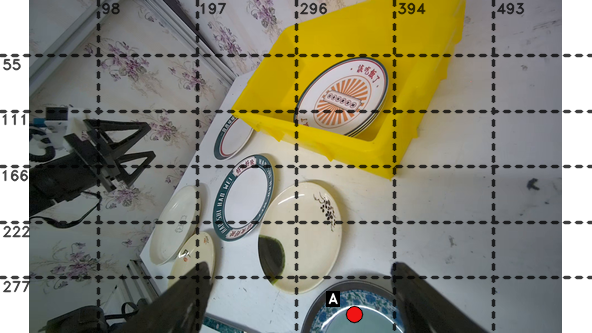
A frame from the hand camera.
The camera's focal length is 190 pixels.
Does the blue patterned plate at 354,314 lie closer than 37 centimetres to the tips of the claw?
Yes.
